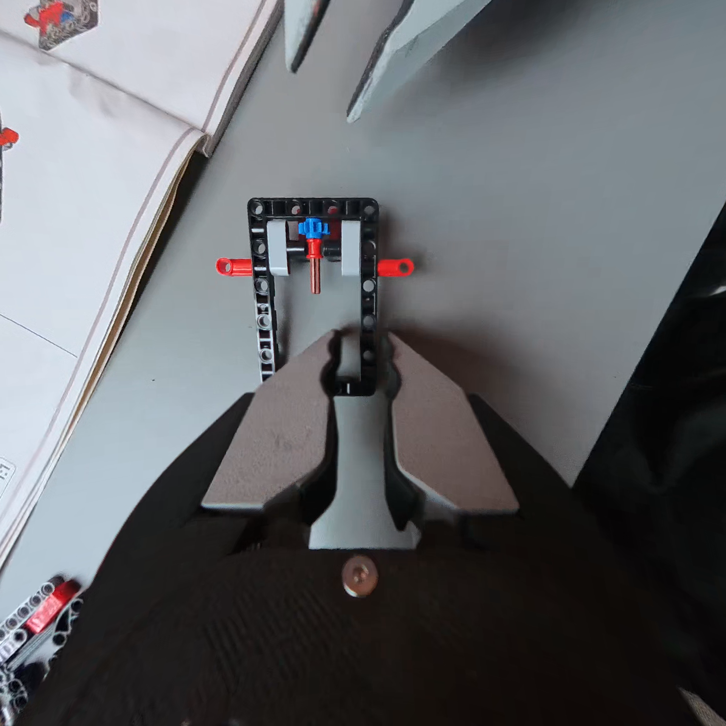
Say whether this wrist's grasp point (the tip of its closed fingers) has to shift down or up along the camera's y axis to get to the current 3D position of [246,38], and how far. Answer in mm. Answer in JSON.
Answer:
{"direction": "up", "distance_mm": 147}

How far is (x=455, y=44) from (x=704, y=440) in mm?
239

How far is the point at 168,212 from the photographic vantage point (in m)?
0.149

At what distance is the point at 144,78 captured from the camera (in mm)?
152

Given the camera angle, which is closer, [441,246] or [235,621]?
[235,621]

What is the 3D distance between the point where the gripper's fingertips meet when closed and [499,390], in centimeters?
7.6

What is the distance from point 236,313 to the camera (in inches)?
6.16

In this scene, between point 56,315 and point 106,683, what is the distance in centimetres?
17.8

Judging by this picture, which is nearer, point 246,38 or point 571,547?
point 571,547

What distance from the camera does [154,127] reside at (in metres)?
0.145

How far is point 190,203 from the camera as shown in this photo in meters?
0.157

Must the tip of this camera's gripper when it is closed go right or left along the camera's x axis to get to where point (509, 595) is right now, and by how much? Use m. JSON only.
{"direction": "right", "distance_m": 0.023}

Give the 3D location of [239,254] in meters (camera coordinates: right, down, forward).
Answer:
(-0.063, -0.056, 0.156)

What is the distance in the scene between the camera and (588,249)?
0.510 ft

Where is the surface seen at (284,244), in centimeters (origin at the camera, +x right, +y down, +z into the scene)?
(-3.4, -5.2, 13.2)

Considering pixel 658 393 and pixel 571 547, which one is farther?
pixel 658 393

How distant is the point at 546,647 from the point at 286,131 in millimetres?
206

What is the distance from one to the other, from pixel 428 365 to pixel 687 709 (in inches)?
3.28

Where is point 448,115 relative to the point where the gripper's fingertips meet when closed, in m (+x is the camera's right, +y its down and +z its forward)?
(0.044, -0.112, 0.004)

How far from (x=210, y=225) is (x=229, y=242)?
0.044 ft

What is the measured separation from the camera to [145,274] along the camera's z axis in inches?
6.17

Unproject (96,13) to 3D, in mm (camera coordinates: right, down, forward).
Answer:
(-133, -174, 152)

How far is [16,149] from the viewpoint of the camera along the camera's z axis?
149mm

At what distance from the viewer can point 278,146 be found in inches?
6.17

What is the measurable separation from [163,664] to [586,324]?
191 millimetres
